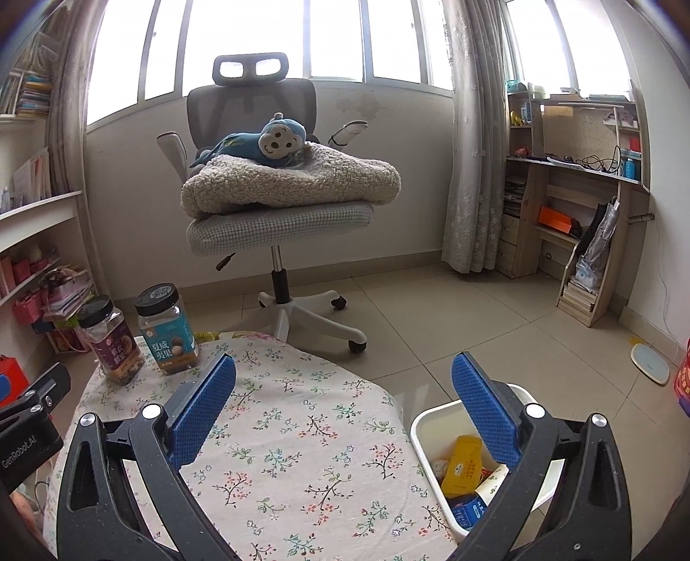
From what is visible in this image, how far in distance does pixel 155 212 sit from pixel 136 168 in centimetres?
26.0

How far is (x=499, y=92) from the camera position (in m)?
0.982

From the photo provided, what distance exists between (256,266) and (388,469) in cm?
120.3

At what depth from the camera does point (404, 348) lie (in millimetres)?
899

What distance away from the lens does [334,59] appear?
1.033 metres

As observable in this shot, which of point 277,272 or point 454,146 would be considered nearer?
point 277,272

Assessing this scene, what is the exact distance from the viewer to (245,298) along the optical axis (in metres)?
1.277

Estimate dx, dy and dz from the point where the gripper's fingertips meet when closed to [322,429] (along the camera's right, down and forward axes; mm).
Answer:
(-33, 172, 207)

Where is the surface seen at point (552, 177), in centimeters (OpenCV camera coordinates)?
(126.0, -63.6, 115.7)

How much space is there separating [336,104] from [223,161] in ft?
2.856

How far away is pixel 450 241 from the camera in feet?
4.579

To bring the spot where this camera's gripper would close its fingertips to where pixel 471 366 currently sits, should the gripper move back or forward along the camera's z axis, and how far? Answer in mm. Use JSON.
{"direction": "back", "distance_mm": 34}

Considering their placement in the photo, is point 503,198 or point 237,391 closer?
point 237,391

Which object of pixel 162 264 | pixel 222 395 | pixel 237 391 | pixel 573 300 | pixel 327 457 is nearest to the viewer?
pixel 222 395

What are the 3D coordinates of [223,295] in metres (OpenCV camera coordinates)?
(-0.643, 0.069, 1.299)

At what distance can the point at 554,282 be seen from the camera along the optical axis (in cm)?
128.8

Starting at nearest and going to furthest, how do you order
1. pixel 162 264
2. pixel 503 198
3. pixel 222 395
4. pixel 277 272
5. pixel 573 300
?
pixel 222 395, pixel 277 272, pixel 573 300, pixel 162 264, pixel 503 198

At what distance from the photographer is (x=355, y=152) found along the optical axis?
48.53 inches

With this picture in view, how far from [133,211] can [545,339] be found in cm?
197.0

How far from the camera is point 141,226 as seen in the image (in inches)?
40.46

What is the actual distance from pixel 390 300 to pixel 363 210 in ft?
2.144

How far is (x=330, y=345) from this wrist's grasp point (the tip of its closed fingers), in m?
0.825

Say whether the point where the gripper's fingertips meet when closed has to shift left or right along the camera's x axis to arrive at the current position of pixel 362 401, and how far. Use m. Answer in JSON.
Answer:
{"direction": "right", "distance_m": 0.026}

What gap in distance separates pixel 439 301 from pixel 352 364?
572 millimetres

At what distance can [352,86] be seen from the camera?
42.77 inches

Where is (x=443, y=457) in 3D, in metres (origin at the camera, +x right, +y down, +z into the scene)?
(0.188, 0.335, 0.404)

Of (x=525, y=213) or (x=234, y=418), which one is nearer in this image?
(x=234, y=418)
